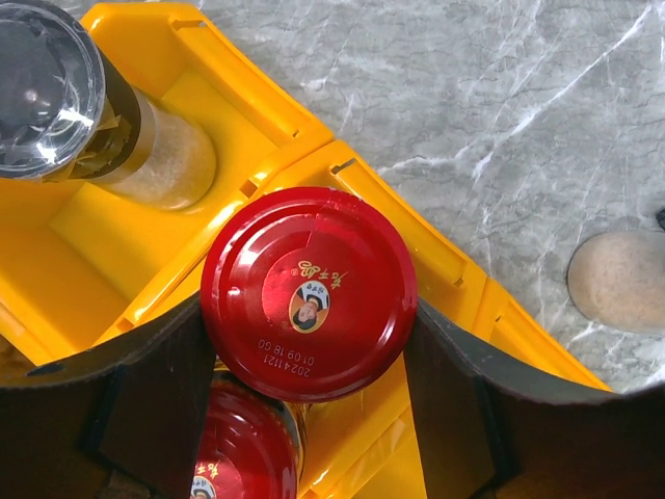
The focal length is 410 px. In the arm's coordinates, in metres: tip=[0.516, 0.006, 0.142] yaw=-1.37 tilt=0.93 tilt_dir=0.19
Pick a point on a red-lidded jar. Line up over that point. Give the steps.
Red-lidded jar: at (310, 290)
Going straight down, the gripper lands at: (314, 300)
Gap right in the picture: about -0.001 m
Gap up in the picture: about 0.004 m
Picture right, in the arm's axes = (cos(yaw), sin(yaw)) = (cos(-1.37), sin(-1.37)) = (0.199, -0.980)
Picture up, in the arm's axes = (-sin(yaw), cos(yaw)) = (0.980, 0.199)
Move = gap right * picture right + gap up * picture up = -0.001 * (0.199, -0.980) + 0.004 * (0.980, 0.199) = (0.004, 0.002) m
Goal = tip + move = (0.516, 0.006) + (0.004, 0.002) = (0.520, 0.008) m
Distance to move = sqrt(0.004^2 + 0.002^2) = 0.004 m
Lined up before moving (within 0.02 m)? 0.004 < 0.02, so yes
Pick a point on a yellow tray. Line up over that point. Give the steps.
Yellow tray: at (96, 264)
Going straight down, the gripper lands at: (314, 300)
Gap right in the picture: about -0.150 m
Gap up in the picture: about 0.013 m
Picture right, in the arm's axes = (cos(yaw), sin(yaw)) = (cos(-1.37), sin(-1.37)) = (0.199, -0.980)
Picture up, in the arm's axes = (-sin(yaw), cos(yaw)) = (0.980, 0.199)
Move = gap right * picture right + gap up * picture up = -0.150 * (0.199, -0.980) + 0.013 * (0.980, 0.199) = (-0.017, 0.150) m
Goal = tip + move = (0.516, 0.006) + (-0.017, 0.150) = (0.499, 0.156) m
Distance to move = sqrt((-0.017)^2 + 0.150^2) = 0.151 m
Lined up before moving (within 0.02 m)? 0.151 >= 0.02, so no
